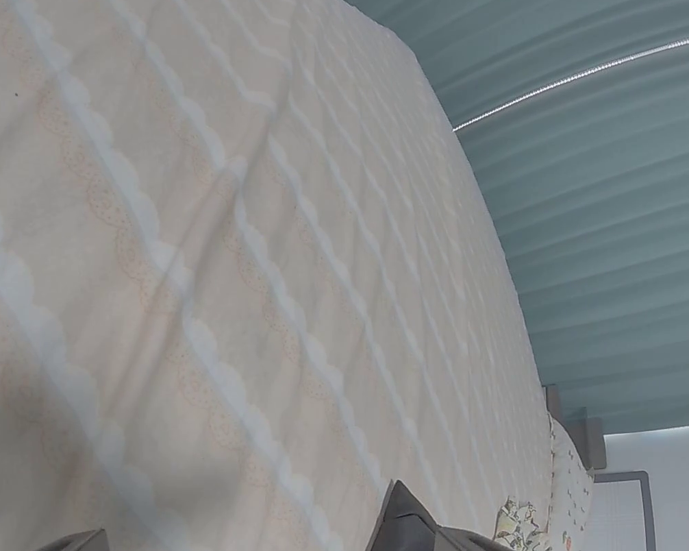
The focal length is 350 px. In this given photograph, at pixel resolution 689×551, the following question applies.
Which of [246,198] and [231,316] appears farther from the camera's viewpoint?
[246,198]

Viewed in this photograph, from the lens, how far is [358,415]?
0.263 m

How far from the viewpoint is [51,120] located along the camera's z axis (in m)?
0.136

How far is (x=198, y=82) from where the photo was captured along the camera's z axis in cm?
23.5

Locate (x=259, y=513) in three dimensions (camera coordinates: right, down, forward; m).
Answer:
(-0.042, 0.127, 0.160)

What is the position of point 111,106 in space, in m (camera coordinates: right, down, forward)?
(-0.122, -0.102, 0.168)

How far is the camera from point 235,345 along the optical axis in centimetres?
18.7

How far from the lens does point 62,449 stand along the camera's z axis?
0.315 ft

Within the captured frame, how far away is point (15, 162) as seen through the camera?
11.6 cm

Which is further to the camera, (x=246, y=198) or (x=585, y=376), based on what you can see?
(x=585, y=376)

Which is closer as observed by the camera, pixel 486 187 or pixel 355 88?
pixel 355 88

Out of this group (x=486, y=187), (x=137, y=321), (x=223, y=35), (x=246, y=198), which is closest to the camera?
(x=137, y=321)

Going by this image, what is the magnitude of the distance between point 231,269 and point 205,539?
0.149 m

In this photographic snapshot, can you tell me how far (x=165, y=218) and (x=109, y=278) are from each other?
49 mm

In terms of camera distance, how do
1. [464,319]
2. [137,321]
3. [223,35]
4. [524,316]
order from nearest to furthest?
[137,321], [223,35], [464,319], [524,316]

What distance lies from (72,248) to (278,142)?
19.7cm

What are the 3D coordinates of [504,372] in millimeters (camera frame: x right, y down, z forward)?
(364, 200, 766)

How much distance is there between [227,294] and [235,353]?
0.114 feet

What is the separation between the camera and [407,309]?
0.394 metres

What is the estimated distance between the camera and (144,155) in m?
0.177

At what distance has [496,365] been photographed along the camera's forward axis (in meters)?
0.701

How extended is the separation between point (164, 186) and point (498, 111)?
1.533 metres

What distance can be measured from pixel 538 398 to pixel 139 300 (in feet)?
4.686
